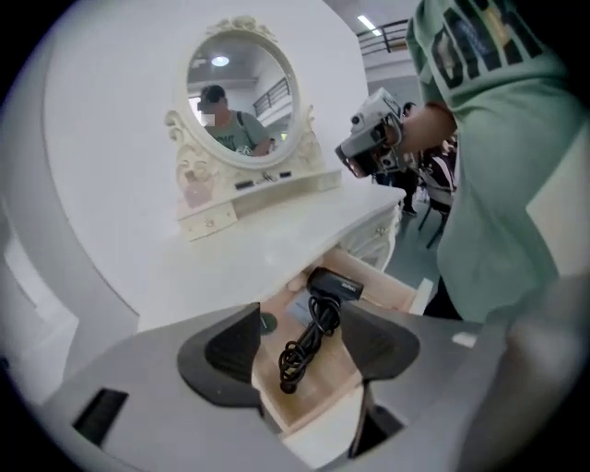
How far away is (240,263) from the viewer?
27.5 centimetres

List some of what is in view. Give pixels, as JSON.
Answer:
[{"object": "black hair dryer", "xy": [334, 284]}, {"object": "open wooden drawer", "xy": [398, 293]}, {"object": "oval mirror", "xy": [241, 97]}]

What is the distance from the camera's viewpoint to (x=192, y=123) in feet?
1.07

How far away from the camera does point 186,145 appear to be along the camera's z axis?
34.0 centimetres

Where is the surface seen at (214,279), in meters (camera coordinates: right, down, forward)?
(-0.159, 0.087, 0.240)

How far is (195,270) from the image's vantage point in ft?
0.86

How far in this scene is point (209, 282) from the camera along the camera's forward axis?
9.21 inches

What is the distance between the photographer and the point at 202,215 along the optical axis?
0.38 m

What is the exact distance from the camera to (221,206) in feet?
1.36

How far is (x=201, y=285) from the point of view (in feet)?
0.75

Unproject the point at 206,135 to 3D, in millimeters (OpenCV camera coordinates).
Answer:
(-311, -344, 367)
